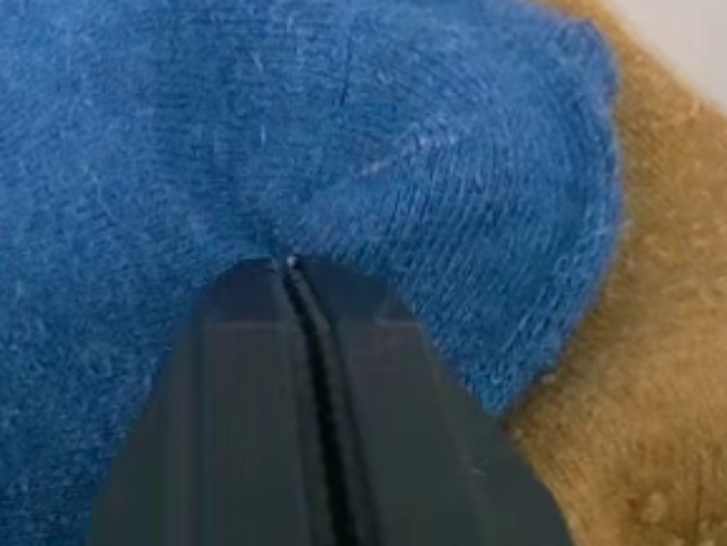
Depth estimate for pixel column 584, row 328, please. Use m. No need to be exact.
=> Estimated at 0.11 metres.
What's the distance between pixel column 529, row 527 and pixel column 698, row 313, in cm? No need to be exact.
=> 4 centimetres or so.
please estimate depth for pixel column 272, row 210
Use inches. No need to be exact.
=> Pixel column 272, row 210 sits about 4 inches away.
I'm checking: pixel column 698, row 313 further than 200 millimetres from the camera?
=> No.
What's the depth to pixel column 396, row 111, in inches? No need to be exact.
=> I'd say 4 inches.
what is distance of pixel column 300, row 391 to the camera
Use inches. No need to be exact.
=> 3 inches, roughly.
